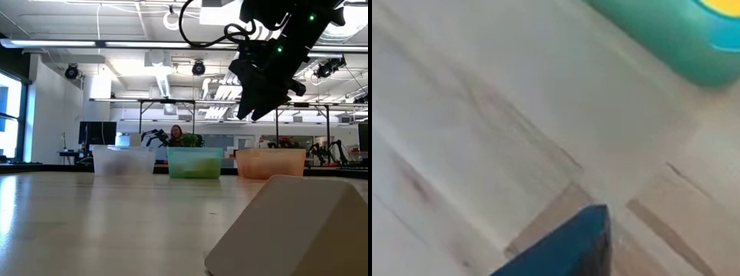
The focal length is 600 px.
Question: Need depth of the spot at (520, 15) from the camera. Answer in mm. Roughly is fine.
Answer: about 270 mm

Question: Looking at this photo, what's the depth of the spot at (655, 47)? Answer in mm. Roughly is fine.
Answer: about 246 mm

Question: i need the depth for the spot at (674, 28)
Answer in mm. Roughly is fine.
Answer: about 216 mm

